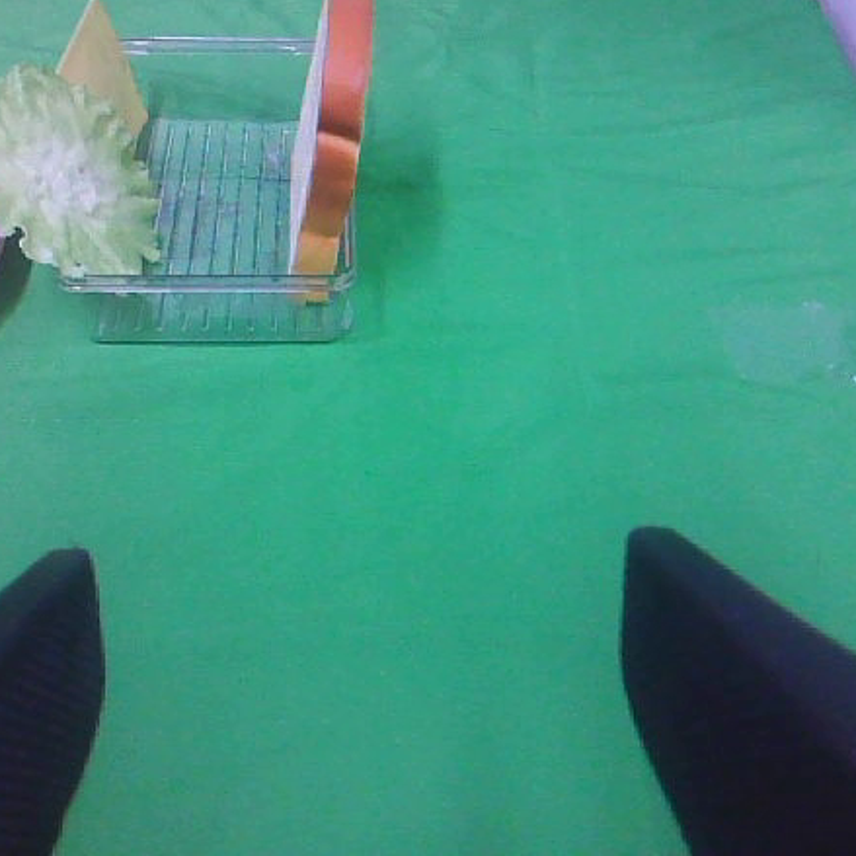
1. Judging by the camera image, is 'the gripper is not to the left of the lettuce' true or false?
true
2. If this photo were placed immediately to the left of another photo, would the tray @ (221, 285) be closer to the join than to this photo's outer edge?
no
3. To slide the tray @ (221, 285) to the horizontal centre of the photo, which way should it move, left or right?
right
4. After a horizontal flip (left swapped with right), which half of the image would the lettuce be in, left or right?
right
